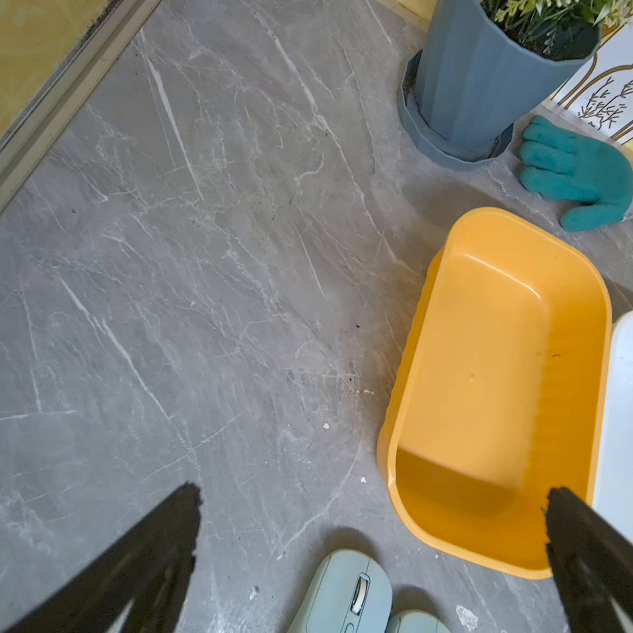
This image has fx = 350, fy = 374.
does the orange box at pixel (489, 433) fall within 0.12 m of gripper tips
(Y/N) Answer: N
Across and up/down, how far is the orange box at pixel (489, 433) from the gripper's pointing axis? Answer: right 0.110 m / down 0.151 m
